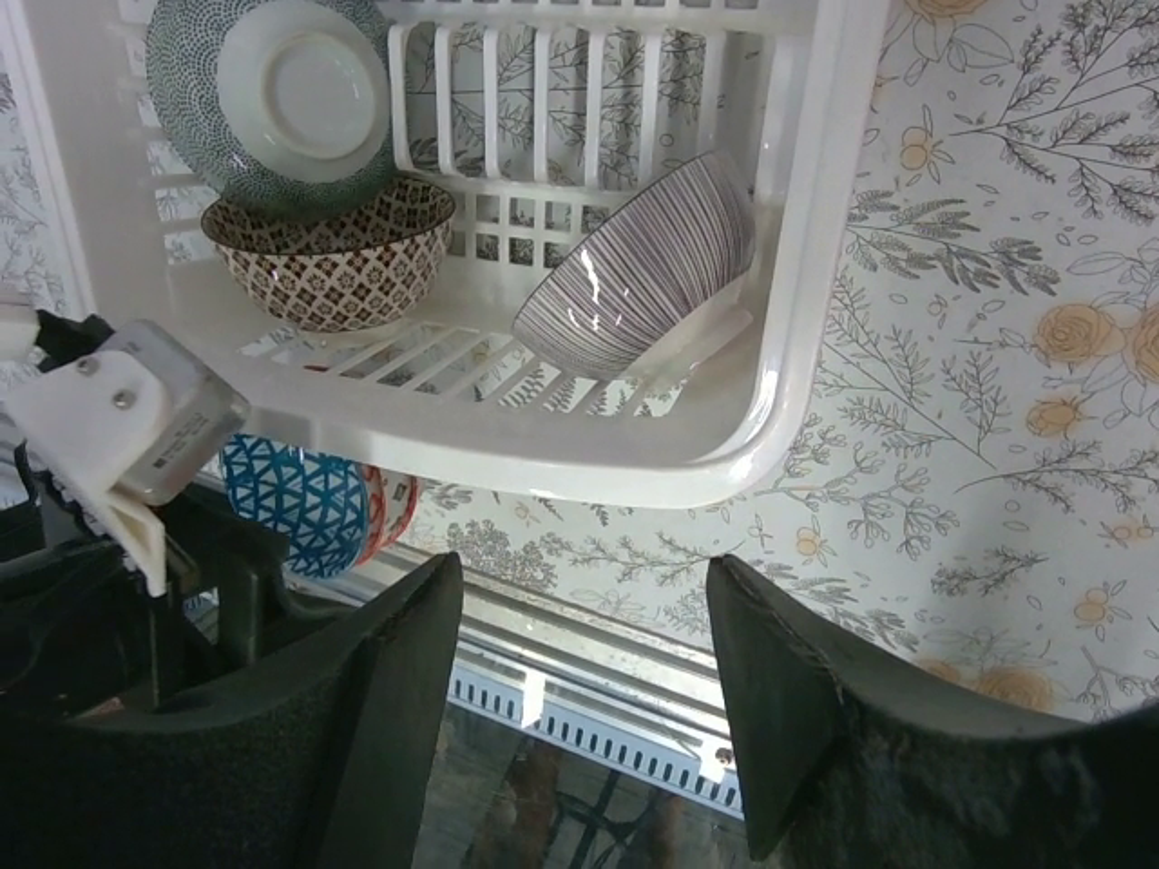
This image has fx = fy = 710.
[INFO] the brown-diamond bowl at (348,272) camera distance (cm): 30.1
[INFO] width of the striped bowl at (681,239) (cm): 4.5
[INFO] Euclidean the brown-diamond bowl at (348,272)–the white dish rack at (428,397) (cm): 6.3
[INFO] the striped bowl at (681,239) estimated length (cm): 10.0
